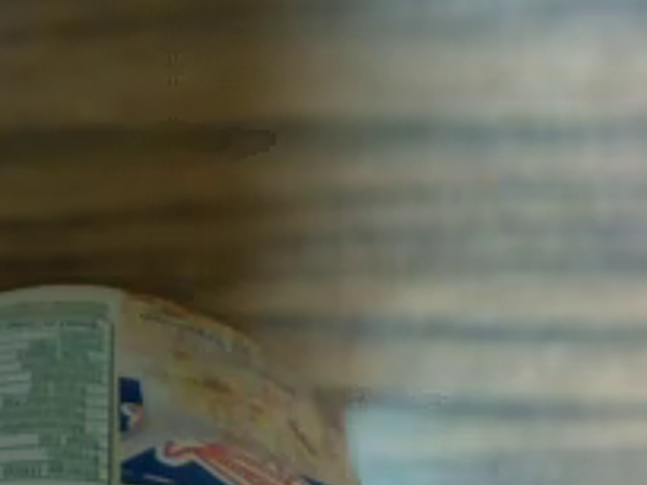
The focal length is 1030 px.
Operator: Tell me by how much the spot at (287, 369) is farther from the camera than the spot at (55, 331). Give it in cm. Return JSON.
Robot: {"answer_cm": 2.2}
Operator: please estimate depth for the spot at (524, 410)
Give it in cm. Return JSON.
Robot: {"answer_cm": 12.5}
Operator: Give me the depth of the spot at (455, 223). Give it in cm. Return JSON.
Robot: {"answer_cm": 11.6}
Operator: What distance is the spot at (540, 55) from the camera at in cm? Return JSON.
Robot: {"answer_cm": 11.1}
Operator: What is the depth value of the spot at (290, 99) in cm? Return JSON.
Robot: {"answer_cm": 10.9}
